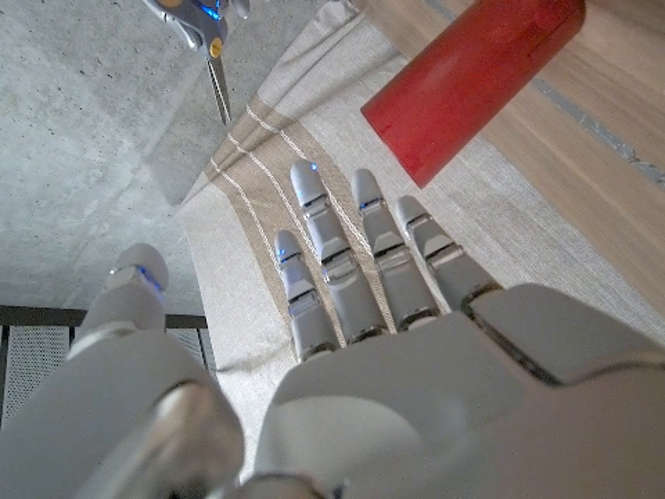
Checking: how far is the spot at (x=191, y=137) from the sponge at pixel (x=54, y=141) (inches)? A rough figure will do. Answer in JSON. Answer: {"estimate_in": null}
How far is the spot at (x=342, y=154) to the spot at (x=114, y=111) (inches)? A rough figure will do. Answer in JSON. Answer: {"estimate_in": 26}
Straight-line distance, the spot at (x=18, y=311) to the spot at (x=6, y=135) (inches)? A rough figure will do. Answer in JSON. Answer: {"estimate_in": 29}
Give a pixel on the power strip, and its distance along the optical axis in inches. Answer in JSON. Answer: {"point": null, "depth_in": null}
